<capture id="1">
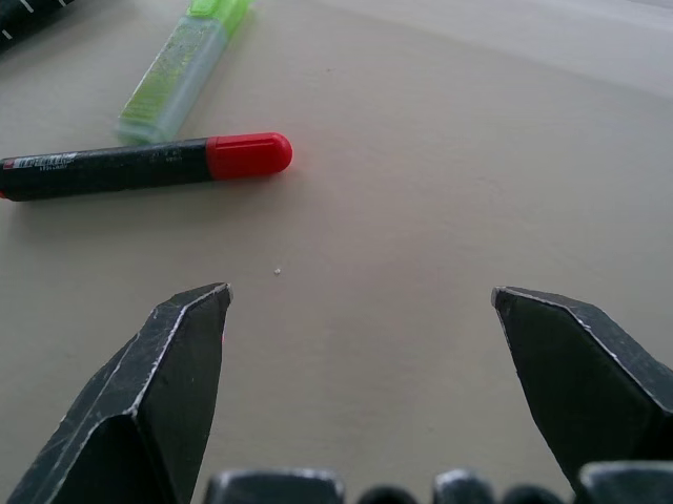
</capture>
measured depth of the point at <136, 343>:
2.6 inches
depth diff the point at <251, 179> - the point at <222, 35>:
-1.4 inches
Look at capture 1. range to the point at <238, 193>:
7.3 inches
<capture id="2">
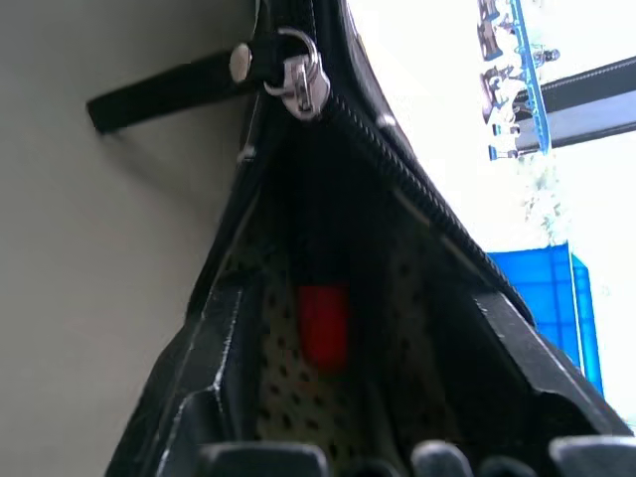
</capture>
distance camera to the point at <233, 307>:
2.6 inches
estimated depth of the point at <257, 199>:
3.2 inches
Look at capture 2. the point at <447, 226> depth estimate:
2.8 inches
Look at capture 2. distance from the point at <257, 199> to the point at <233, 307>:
1.0 inches
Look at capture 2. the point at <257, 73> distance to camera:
2.9 inches
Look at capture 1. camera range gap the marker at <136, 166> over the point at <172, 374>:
4.5 inches
